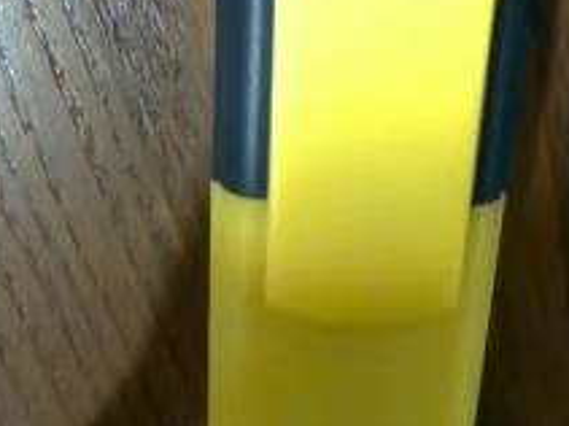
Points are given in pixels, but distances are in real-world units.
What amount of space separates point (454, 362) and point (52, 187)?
0.041 metres

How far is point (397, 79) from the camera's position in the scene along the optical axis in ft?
0.210

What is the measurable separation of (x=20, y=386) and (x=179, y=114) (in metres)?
0.035

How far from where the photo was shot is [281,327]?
0.071 meters

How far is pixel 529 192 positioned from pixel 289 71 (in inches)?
1.25

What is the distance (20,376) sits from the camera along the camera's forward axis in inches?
3.61

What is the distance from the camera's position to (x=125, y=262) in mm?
87

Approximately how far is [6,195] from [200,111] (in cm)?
2.1

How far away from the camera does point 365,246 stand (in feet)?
0.226

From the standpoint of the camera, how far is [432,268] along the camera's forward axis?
7.0 centimetres

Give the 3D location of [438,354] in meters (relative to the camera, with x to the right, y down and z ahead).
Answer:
(0.013, 0.012, 0.073)

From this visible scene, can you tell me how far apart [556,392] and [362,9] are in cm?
5.1

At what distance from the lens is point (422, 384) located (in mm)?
74

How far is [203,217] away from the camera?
85 millimetres

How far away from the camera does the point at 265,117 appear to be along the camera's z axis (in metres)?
0.065

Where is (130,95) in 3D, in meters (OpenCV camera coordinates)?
(-0.014, -0.011, 0.080)

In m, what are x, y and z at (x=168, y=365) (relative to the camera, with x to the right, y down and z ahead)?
(-0.012, 0.016, 0.091)
